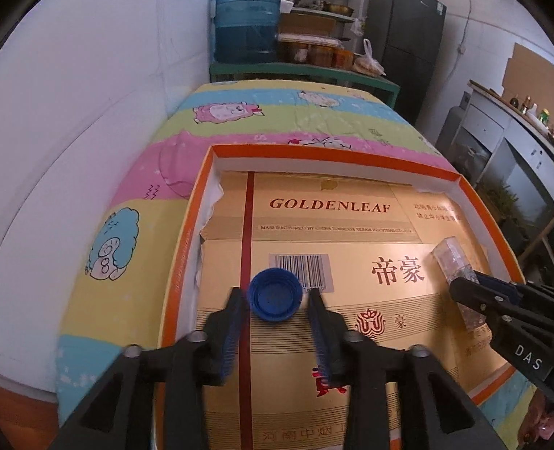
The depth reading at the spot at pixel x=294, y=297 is 0.123m.
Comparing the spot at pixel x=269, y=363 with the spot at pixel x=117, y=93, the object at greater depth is the spot at pixel x=117, y=93.
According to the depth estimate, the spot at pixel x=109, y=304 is 0.118m from the camera.
